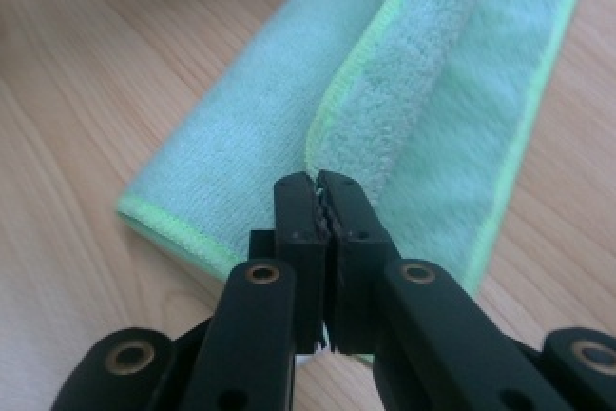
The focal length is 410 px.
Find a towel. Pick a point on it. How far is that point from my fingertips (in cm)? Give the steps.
Where the fingertips would meet: at (309, 206), depth ≈ 11.2 cm
Towel: at (379, 90), depth ≈ 15.6 cm
Forward = object depth - fingertip depth = 15.6 - 11.2 = 4.4 cm
Right of the fingertips ≈ 3.0 cm
Down from the fingertips ≈ -4.1 cm
Total distance = sqrt(forward^2 + right^2 + down^2) = sqrt(4.4^2 + 3.0^2 + (-4.1)^2) = 6.7 cm
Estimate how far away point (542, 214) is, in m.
0.160
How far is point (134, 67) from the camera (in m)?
0.201
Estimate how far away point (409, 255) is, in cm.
14.9
